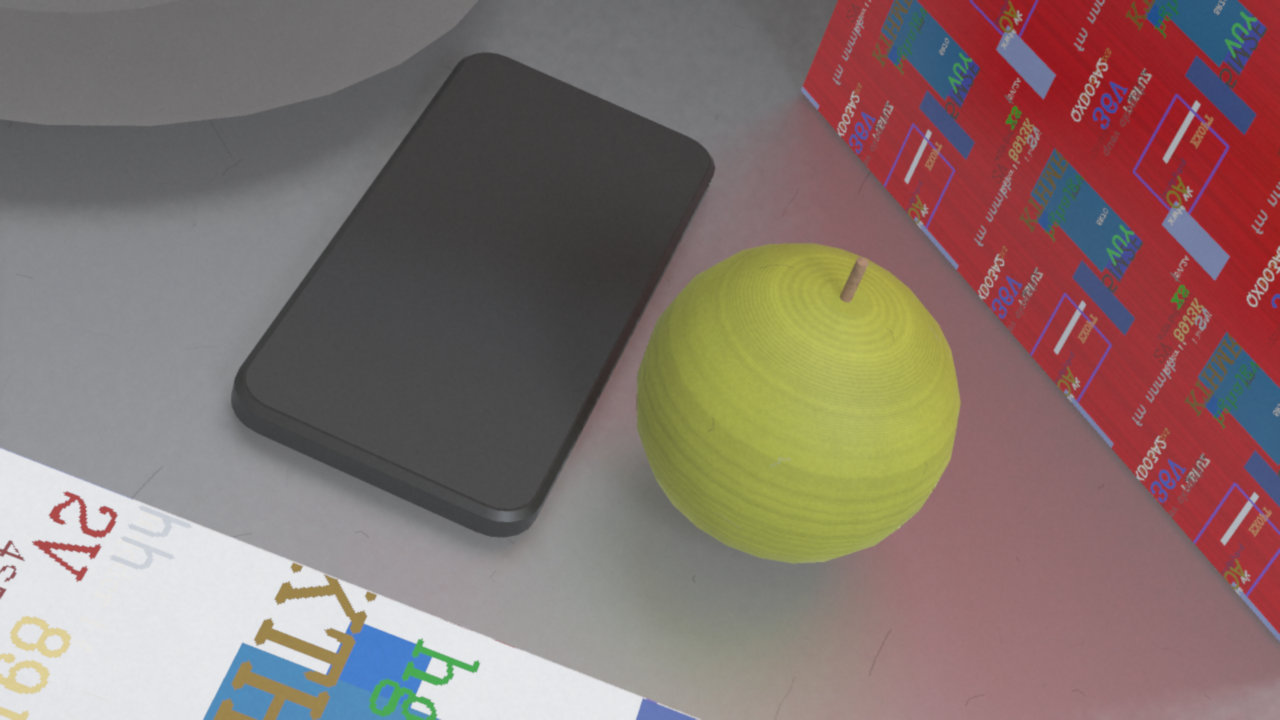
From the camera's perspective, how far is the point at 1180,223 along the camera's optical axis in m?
0.506

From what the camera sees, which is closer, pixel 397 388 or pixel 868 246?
pixel 397 388

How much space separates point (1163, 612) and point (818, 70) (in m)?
0.172

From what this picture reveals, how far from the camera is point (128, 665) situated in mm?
235

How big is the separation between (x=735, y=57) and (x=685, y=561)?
0.582 feet

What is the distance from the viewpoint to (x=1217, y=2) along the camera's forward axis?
1.587 feet

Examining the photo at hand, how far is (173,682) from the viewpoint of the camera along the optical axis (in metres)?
0.235

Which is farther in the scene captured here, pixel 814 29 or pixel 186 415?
pixel 814 29

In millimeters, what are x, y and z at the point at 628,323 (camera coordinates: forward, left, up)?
(514, 3, 8)

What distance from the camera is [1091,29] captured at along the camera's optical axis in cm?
51.5

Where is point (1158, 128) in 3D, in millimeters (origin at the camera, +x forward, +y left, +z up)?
(505, -114, 51)

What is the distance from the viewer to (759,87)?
60.2 centimetres

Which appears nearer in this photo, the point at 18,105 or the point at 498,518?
the point at 498,518

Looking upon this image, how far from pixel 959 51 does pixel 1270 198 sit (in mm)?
96

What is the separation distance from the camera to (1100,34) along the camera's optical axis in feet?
1.683

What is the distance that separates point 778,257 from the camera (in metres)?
0.465

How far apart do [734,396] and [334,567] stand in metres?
0.086

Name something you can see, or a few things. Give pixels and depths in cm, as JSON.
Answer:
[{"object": "phone", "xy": [478, 295], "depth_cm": 50.7}]
